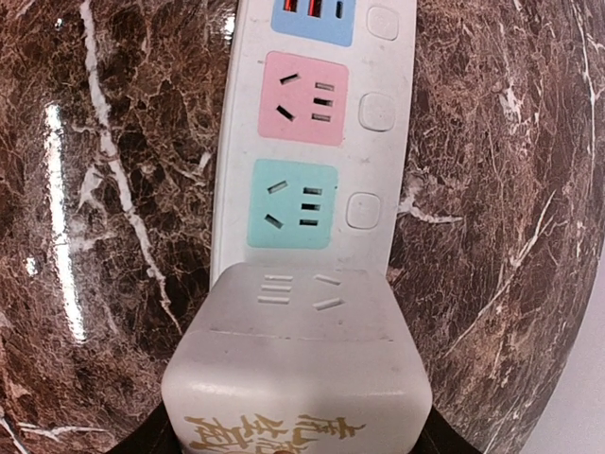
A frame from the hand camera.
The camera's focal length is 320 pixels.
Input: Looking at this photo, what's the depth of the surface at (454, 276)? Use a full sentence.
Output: Measured from the camera, the surface at (454, 276) is 19.8 centimeters away.
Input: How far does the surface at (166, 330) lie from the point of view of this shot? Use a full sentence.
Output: The distance from the camera to the surface at (166, 330) is 15.3 centimeters.
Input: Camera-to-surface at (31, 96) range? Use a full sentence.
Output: The scene depth at the surface at (31, 96) is 10.9 centimeters.
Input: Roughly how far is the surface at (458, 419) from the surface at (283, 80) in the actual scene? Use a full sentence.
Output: The distance of the surface at (458, 419) from the surface at (283, 80) is about 12.2 centimeters.
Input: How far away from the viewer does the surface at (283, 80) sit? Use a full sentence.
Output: The camera's distance to the surface at (283, 80) comes out to 11.3 centimeters.
